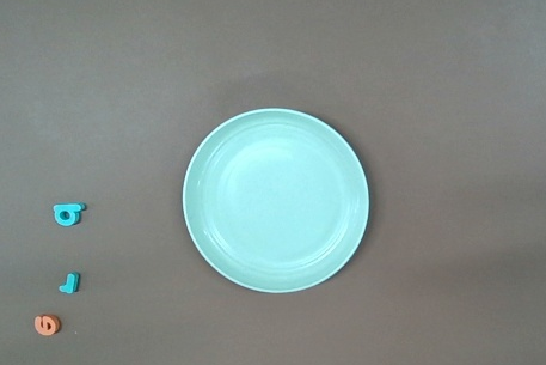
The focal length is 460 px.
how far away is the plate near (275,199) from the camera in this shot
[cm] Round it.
51
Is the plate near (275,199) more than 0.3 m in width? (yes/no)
no
